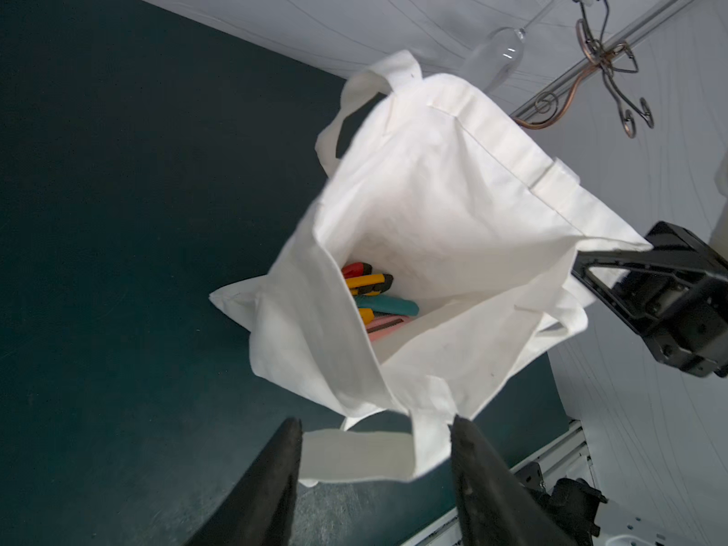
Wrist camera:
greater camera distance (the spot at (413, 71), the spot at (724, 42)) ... the spot at (724, 42)
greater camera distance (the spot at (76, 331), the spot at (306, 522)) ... the spot at (306, 522)
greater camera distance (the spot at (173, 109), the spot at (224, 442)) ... the spot at (173, 109)
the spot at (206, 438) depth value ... 337 millimeters
